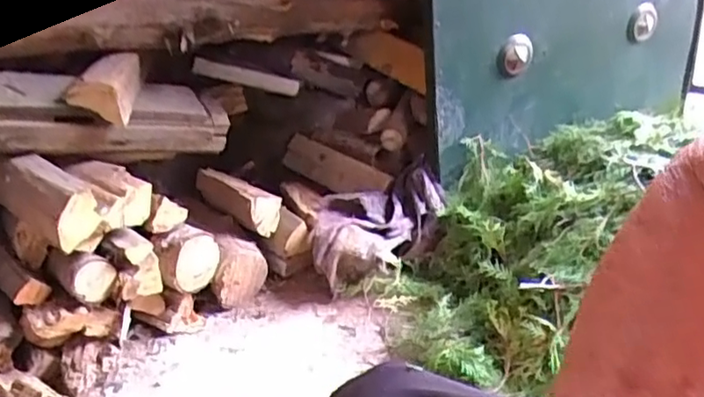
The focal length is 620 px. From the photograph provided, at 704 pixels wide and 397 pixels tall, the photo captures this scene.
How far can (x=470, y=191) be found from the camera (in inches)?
49.18

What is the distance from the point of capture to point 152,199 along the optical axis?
1044 mm

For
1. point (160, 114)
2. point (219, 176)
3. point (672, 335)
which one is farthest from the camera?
point (219, 176)

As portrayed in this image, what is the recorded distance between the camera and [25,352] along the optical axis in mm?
987

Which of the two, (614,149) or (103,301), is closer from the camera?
(103,301)

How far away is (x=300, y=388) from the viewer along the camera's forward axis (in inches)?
39.34

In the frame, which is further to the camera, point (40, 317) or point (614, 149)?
point (614, 149)

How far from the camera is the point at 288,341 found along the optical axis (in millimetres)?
1071

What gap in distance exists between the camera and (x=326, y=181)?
1409mm

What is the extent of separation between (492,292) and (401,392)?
2.211 ft

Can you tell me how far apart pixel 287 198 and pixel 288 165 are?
0.267m

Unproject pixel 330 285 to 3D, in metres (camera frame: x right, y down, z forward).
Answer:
(-0.041, 0.163, 1.166)

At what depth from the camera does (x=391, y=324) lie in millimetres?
1067

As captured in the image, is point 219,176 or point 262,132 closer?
point 219,176

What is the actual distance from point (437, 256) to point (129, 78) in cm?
64.5

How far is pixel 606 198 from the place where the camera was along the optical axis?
1003 mm

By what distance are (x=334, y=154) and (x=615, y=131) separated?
1.882 ft

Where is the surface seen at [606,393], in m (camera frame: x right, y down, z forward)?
(0.103, 0.079, 0.252)

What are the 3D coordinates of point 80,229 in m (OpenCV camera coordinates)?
(-0.396, 0.045, 0.900)

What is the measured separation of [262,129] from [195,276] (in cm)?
48.3

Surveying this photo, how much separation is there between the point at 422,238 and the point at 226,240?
1.249ft

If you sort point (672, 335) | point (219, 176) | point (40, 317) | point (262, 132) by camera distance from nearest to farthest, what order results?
point (672, 335), point (40, 317), point (219, 176), point (262, 132)

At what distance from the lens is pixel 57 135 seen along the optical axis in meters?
1.011
